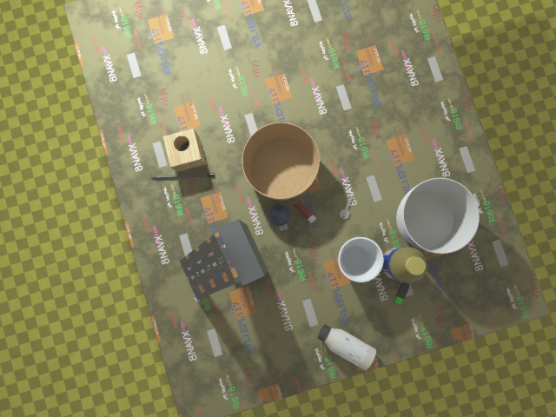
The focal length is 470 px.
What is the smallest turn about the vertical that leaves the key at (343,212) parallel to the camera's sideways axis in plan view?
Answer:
~67 deg
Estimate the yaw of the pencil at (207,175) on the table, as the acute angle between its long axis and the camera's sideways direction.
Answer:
~2 deg
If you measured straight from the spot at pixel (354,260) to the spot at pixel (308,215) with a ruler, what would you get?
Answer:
~12.5 cm
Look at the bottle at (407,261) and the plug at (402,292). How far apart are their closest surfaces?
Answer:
~0.6 cm
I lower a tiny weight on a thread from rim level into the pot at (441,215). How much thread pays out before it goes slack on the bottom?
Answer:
~9.4 cm
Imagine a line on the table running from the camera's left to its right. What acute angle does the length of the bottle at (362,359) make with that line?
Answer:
~30 deg
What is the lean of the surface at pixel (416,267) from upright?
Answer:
~90 deg
